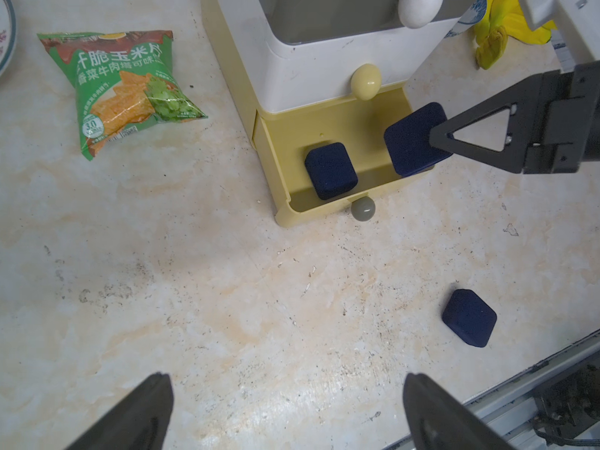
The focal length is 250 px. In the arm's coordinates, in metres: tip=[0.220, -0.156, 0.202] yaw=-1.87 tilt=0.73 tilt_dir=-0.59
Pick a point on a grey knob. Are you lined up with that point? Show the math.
Grey knob: at (362, 207)
Going straight down, the gripper lands at: (236, 327)
Error right in the picture ≈ 0.139 m
Error up in the picture ≈ 0.127 m
Picture right, in the arm's axes = (cos(yaw), sin(yaw)) = (cos(-1.87), sin(-1.87)) = (-0.295, -0.956)
Picture up, in the arm's axes = (-sin(yaw), cos(yaw)) = (0.956, -0.295)
Move = error right × picture right + error up × picture up = 0.139 × (-0.295, -0.956) + 0.127 × (0.956, -0.295) = (0.080, -0.170) m
Goal = tip + move = (0.220, -0.156) + (0.080, -0.170) = (0.300, -0.326) m
Distance to move = √(0.080² + (-0.170)²) = 0.188 m
Lined up (within 0.02 m)? 0.188 ≥ 0.02, so no
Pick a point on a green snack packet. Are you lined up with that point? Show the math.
Green snack packet: at (117, 68)
Going straight down, the gripper lands at: (236, 327)
Error right in the picture ≈ -0.127 m
Error up in the picture ≈ 0.235 m
Picture right, in the arm's axes = (cos(yaw), sin(yaw)) = (cos(-1.87), sin(-1.87)) = (-0.295, -0.956)
Picture up, in the arm's axes = (-sin(yaw), cos(yaw)) = (0.956, -0.295)
Move = error right × picture right + error up × picture up = -0.127 × (-0.295, -0.956) + 0.235 × (0.956, -0.295) = (0.262, 0.052) m
Goal = tip + move = (0.220, -0.156) + (0.262, 0.052) = (0.482, -0.104) m
Distance to move = √(0.262² + 0.052²) = 0.267 m
Lined up (within 0.02 m)? 0.267 ≥ 0.02, so no
